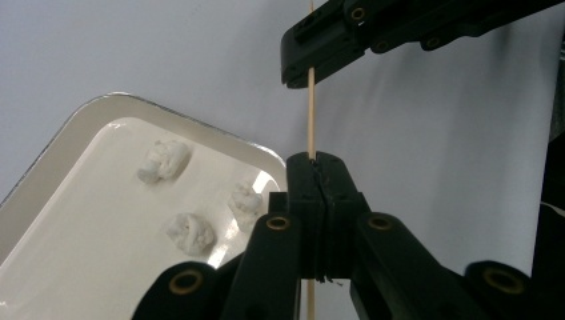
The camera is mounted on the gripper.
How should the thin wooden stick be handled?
Grip it gently and avoid bending it, since a thin stick like that could snap.
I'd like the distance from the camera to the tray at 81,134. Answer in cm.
18.4
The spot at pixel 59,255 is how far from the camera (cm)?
16.7
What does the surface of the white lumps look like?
They look crumpled and wrinkled, with an uneven surface.
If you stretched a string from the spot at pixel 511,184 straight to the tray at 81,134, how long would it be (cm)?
26.9
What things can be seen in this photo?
There is a pale tray with three crumpled white lumps in it, a thin wooden stick, and black gripper parts, over a plain light surface.
